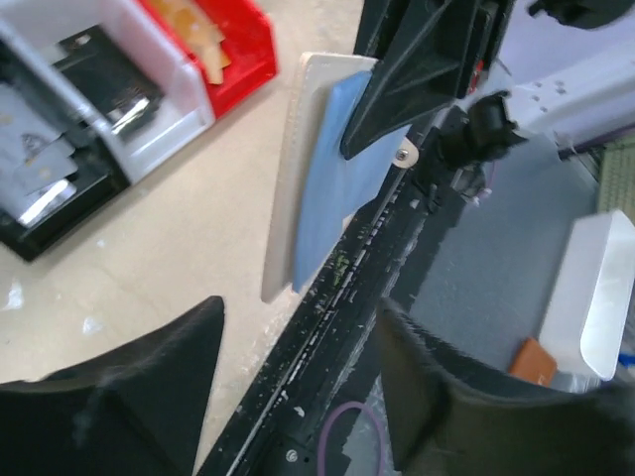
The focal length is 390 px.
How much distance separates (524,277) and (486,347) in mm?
170

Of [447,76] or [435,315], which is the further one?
[435,315]

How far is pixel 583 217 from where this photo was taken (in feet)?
2.773

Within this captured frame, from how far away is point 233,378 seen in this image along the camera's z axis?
17.52 inches

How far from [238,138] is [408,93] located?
32.9 cm

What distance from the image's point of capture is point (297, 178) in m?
0.152

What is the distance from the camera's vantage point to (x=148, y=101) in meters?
0.439

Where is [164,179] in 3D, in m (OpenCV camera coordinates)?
(-0.183, -0.071, 0.445)

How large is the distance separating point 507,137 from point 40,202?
56.9cm

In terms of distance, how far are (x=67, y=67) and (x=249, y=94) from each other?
0.206 m

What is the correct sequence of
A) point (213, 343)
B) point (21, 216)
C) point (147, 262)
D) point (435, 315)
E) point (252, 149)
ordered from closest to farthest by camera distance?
point (213, 343), point (21, 216), point (147, 262), point (252, 149), point (435, 315)

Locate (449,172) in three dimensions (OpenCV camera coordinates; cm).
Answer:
(22.0, -12.0, 66.5)

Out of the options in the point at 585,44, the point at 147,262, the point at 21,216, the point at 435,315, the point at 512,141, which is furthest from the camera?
the point at 585,44

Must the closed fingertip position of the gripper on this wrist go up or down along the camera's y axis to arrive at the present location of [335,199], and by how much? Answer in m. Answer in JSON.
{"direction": "up", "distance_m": 0.047}

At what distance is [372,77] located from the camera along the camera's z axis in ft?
0.607

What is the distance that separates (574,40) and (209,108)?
2.239 feet

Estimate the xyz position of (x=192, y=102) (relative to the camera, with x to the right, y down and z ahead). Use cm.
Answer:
(-14.6, -15.6, 43.2)

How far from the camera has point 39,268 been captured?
37.4 cm

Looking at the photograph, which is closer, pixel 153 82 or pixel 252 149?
pixel 153 82

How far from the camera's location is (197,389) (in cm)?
11.6

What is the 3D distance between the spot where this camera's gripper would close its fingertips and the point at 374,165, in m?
0.131

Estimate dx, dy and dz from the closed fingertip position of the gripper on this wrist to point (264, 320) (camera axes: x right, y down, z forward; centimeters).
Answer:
(-6.3, 7.3, 32.6)

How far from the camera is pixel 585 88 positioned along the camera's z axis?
1.501 ft

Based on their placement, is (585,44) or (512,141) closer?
(512,141)

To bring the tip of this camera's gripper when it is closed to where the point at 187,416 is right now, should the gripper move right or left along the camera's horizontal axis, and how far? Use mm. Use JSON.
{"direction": "left", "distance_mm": 30}

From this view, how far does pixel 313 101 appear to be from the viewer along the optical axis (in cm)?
13.9

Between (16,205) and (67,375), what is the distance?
1.252 feet
